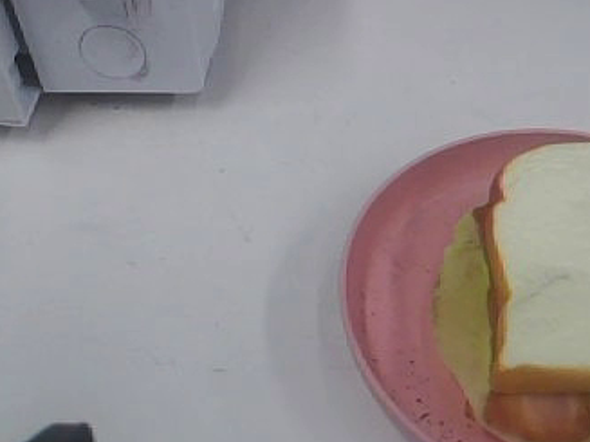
Give the depth of point (417, 8) relative to the camera. Roughly is fine.
About 60 centimetres.
Is point (6, 437) more remote from the camera than point (542, 29)? (Y/N)
N.
Is point (470, 264) more remote from the camera than point (64, 46)? (Y/N)
N.
Is point (365, 11) farther from the camera than point (437, 148)? (Y/N)
Y.
Work out how far point (542, 29) is from point (437, 148). Roughly is fine.
About 16 centimetres.
Point (417, 8) and point (365, 11): distance? Roughly is fine.
About 4 centimetres.
